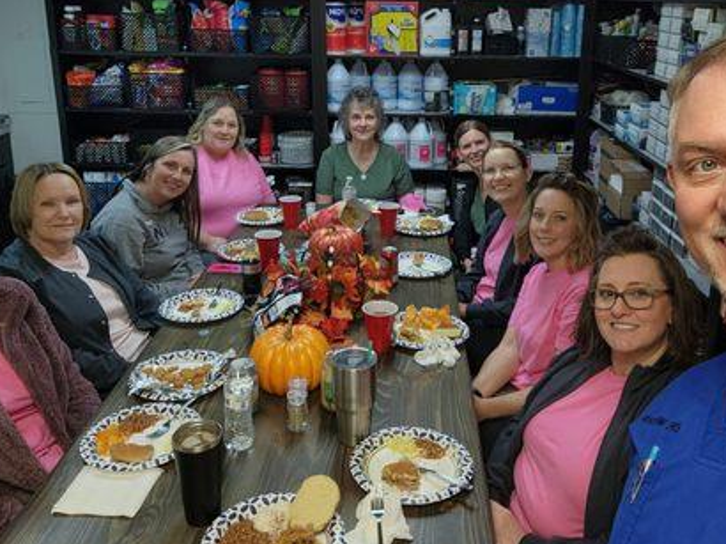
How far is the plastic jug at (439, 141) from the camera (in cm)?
445.7
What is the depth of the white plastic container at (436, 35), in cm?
428.1
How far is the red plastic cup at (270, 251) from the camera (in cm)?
236.7
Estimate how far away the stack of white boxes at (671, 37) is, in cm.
305.3
